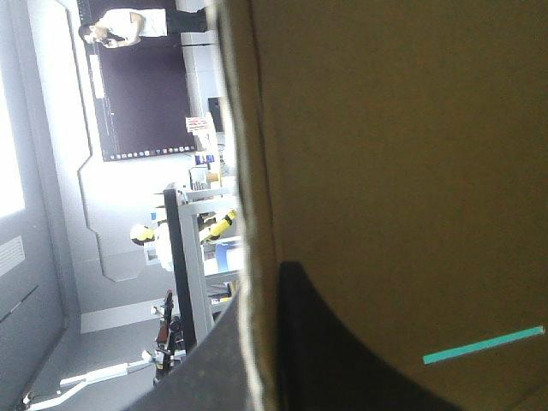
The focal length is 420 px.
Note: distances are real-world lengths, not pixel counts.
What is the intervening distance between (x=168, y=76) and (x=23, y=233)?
1730 mm

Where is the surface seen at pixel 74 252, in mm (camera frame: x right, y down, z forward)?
(-1759, 607, 3824)

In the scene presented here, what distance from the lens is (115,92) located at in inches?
142.54

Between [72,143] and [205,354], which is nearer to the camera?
[205,354]

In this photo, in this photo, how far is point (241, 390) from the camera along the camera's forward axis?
62 mm

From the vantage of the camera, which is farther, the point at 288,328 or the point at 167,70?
the point at 167,70

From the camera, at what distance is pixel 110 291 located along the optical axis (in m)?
3.93

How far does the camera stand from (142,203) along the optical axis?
381.6 cm

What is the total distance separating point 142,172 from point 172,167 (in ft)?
0.86

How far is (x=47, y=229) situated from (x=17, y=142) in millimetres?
798

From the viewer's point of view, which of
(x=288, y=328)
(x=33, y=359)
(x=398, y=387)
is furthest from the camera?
(x=33, y=359)

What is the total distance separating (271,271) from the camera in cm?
10.9

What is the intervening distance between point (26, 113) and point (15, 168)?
517 mm

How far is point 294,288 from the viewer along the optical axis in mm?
99

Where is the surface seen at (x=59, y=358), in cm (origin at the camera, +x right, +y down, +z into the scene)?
(-175.2, 144.7, 355.7)

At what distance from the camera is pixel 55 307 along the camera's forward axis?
3.75 m

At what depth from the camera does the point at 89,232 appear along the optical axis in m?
3.81

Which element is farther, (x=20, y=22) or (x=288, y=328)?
(x=20, y=22)

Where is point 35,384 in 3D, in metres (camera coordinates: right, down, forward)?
(-1.797, 1.537, 3.272)

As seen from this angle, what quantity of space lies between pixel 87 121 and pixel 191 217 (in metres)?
2.27

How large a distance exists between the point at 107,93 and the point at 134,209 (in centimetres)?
102.7

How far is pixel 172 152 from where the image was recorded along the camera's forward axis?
3.78 metres

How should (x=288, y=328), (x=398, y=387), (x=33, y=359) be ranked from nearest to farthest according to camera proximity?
(x=398, y=387)
(x=288, y=328)
(x=33, y=359)
